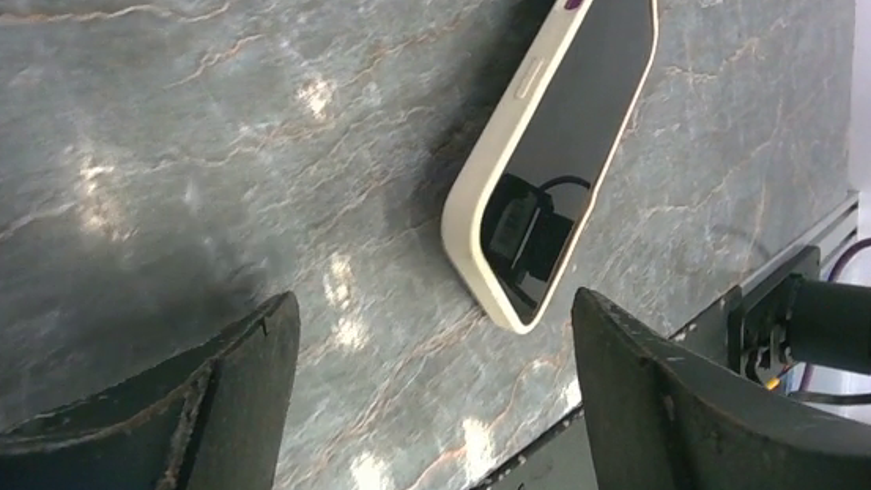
How long is a straight line from the fingertips to the phone at <522, 197>? -> 2 in
